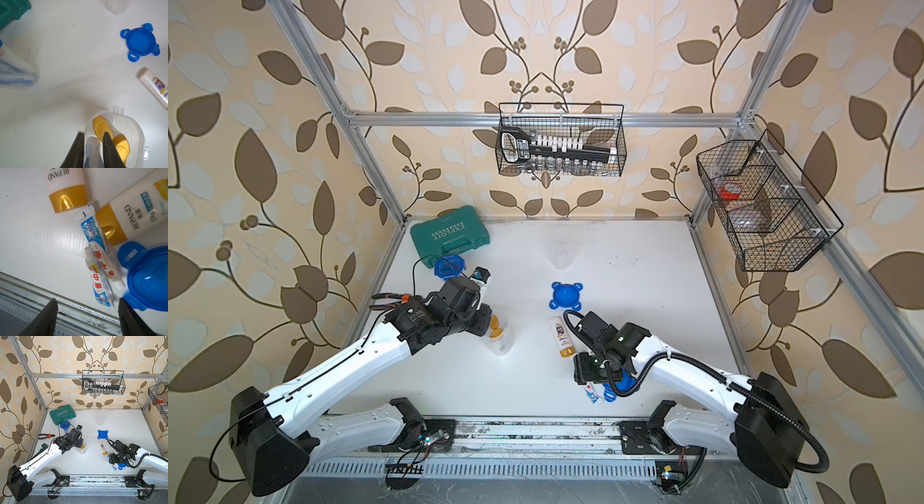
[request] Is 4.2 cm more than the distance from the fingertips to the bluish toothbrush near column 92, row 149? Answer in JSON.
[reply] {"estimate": true}
